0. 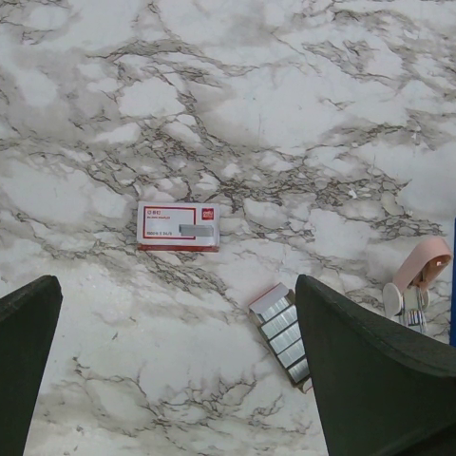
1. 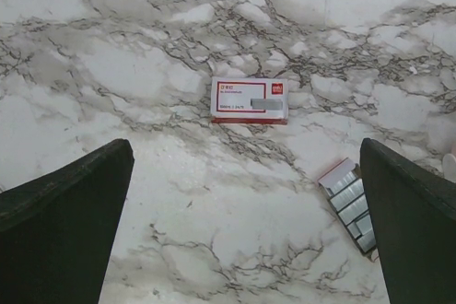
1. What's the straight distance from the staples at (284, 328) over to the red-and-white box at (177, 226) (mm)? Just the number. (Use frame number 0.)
122
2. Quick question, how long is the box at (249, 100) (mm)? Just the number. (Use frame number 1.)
66
